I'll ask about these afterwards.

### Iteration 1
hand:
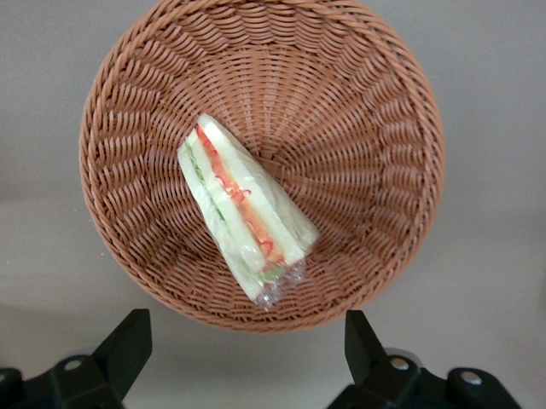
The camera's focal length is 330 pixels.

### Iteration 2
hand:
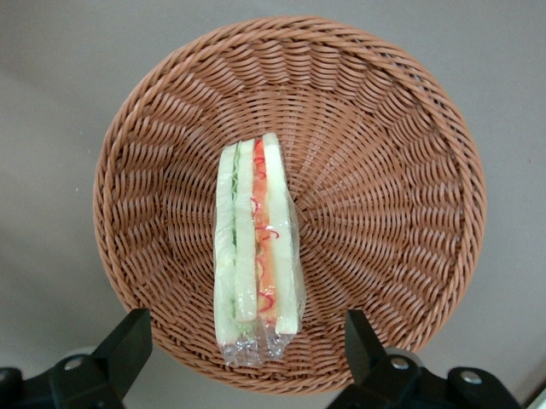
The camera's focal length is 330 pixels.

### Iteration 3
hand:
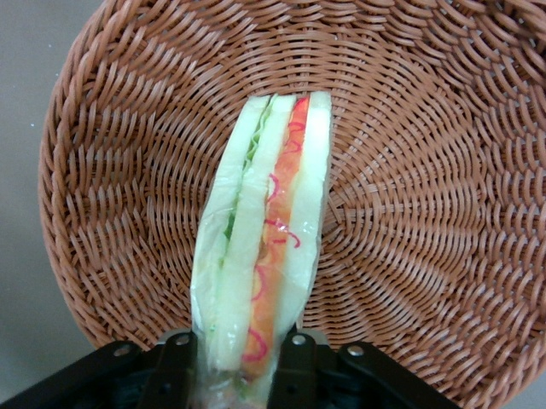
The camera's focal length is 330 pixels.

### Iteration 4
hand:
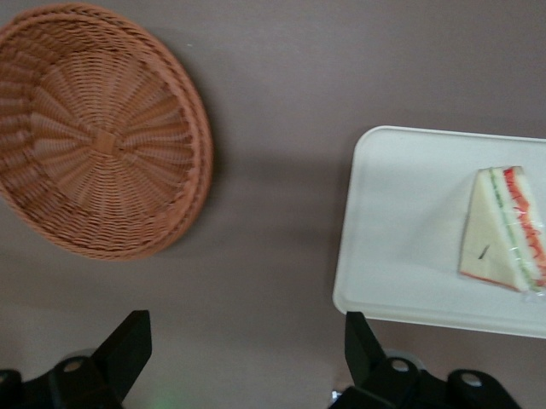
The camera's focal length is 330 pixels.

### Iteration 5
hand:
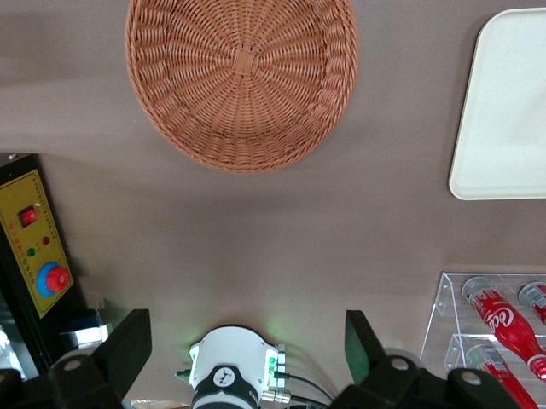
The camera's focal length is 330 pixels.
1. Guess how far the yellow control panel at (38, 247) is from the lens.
Roughly 539 millimeters.
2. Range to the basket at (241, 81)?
Roughly 465 millimeters.
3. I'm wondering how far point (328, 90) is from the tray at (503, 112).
Roughly 262 millimeters.
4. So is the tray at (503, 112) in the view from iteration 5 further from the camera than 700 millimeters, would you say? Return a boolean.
False
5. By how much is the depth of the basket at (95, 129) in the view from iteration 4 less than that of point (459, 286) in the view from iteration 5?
197 millimeters.
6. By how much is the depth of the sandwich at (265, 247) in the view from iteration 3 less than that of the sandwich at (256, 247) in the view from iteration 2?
80 millimeters.
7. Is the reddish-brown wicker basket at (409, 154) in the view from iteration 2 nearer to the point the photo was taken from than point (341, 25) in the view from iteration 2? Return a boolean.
False
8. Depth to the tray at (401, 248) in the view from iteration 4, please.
Roughly 439 millimeters.
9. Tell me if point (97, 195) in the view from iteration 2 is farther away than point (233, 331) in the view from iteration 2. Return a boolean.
True
